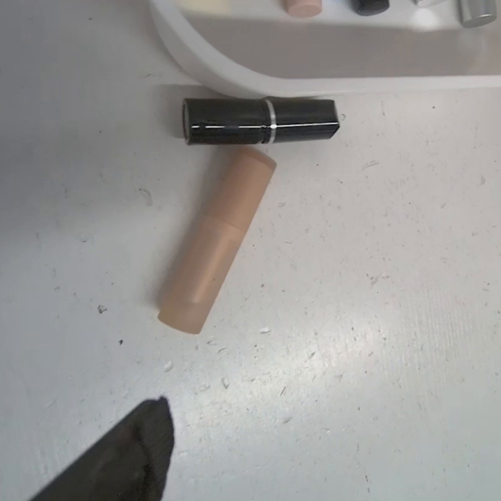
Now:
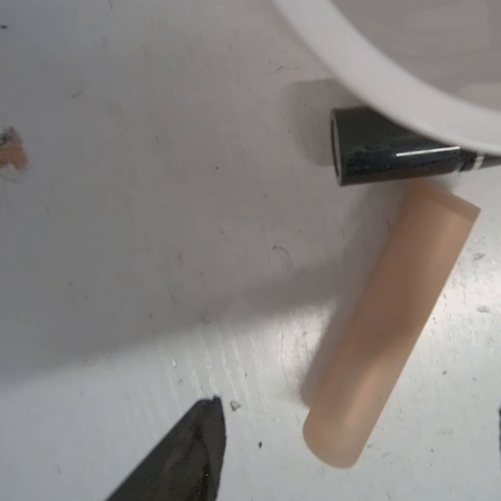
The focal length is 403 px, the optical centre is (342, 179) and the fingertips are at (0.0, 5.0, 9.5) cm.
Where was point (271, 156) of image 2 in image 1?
[140, 129]
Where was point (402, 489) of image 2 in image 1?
[235, 379]
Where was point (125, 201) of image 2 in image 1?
[27, 148]
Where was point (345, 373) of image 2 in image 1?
[191, 266]
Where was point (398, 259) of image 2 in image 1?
[226, 194]
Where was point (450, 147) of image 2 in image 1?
[257, 125]
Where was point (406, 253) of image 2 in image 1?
[231, 189]
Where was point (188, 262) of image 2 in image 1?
[73, 195]
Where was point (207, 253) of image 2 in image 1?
[88, 191]
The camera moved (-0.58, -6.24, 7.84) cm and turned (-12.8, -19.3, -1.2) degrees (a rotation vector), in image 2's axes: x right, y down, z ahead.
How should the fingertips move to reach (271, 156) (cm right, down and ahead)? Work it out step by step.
Same point in image 1: (140, 129)
Lens distortion: small
With the camera's turn undone = (140, 129) rotated by (12.8, 19.3, 1.2) degrees = (287, 40)
Parallax in y = 40 - 156 = -116 px
Pixels from centre = 40 - 179 = -139 px
Depth = (focal length * move down - pixels from centre * move ahead) / parallax = (403 * (-6.24) - (-139) * 7.84) / (-116) = (-2514.72 - (-1089.76)) / (-116) = -1424.96 / (-116) = 12.3 cm
Right of the camera = (x - centre x) * depth / focal length = (271 - 342) * 12.3 / 403 = -2.2 cm
Down from the camera = (y - centre y) * depth / focal length = (156 - 179) * 12.3 / 403 = -0.7 cm
Offset = (right, down, depth) - fingertips = (-2.2, -0.7, 12.3) - (0.0, 5.0, 9.5) = (-2.2, -5.7, 2.8) cm
Between the fingers? no
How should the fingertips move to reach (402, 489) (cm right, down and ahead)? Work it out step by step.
Same point in image 1: (235, 379)
Lens distortion: small
With the camera's turn undone = (235, 379) rotated by (12.8, 19.3, 1.2) degrees = (374, 271)
Parallax in y = 271 - 489 = -218 px
Pixels from centre = 271 - 179 = 92 px
Depth = (focal length * move down - pixels from centre * move ahead) / parallax = (403 * (-6.24) - 92 * 7.84) / (-218) = (-2514.72 - 721.28) / (-218) = -3236 / (-218) = 14.8 cm
Right of the camera ≈ 2.1 cm
Down from the camera ≈ 10.7 cm
Offset = (right, down, depth) - fingertips = (2.1, 10.7, 14.8) - (0.0, 5.0, 9.5) = (2.1, 5.7, 5.3) cm
Between the fingers? no
